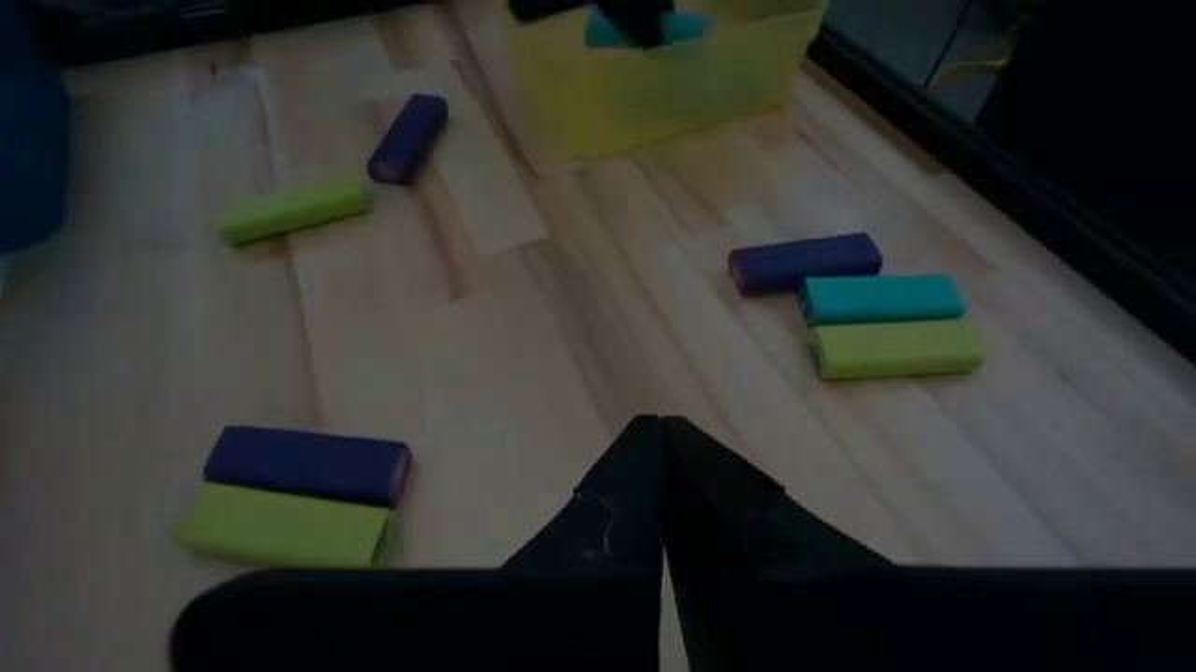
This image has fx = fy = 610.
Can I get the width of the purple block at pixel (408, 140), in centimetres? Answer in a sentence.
The breadth of the purple block at pixel (408, 140) is about 2.8 cm.
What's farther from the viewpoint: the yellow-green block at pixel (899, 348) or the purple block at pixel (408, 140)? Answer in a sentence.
Between the yellow-green block at pixel (899, 348) and the purple block at pixel (408, 140), the object deeper in the scene is the purple block.
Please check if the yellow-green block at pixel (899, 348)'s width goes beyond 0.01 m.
Yes
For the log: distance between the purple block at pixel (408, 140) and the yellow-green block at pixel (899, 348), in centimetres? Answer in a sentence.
Between the purple block at pixel (408, 140) and the yellow-green block at pixel (899, 348), the distance is 29.7 cm.
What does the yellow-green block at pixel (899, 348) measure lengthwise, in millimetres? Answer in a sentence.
The longest side of the yellow-green block at pixel (899, 348) is approximately 79 mm.
